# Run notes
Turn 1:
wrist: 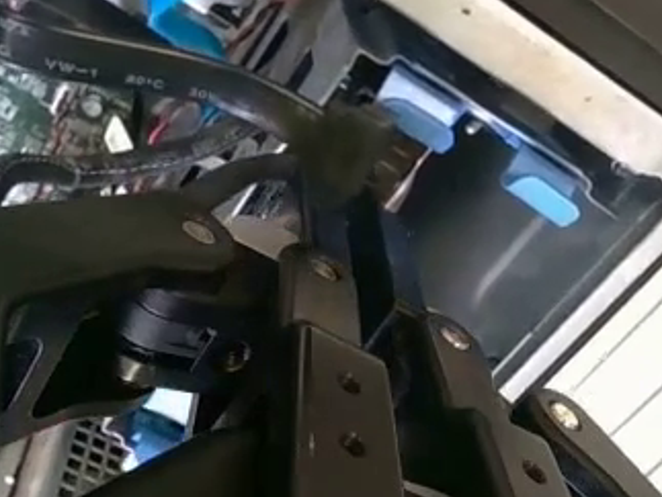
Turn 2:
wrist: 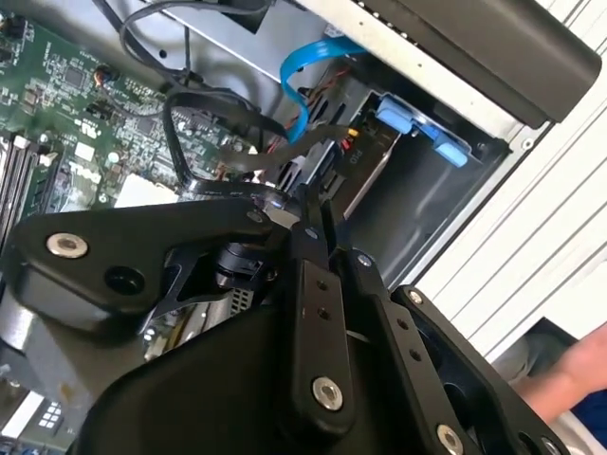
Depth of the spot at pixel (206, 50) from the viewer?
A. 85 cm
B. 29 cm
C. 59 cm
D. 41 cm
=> B
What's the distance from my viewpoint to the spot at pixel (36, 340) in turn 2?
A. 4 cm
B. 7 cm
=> B
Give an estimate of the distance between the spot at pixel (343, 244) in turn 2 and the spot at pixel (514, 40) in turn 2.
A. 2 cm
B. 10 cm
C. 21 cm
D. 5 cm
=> B
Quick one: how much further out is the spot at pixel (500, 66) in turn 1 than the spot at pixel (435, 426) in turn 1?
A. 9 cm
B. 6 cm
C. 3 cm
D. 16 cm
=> C
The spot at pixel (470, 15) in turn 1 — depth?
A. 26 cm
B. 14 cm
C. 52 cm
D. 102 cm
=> B
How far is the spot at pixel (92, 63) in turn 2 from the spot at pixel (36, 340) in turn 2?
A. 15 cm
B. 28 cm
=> B
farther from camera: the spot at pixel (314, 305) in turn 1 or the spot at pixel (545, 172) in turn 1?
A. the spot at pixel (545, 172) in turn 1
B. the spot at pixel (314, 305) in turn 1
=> A
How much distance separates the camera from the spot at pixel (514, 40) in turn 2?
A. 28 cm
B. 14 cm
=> B
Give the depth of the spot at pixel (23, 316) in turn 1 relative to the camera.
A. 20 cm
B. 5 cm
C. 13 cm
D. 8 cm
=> D
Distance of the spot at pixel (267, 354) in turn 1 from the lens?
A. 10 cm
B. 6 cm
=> A
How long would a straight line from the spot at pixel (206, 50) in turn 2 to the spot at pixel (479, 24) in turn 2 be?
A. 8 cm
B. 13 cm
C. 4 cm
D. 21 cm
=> D
